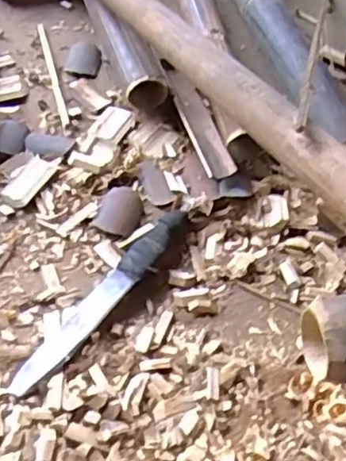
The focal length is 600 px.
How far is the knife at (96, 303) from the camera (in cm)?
62.2
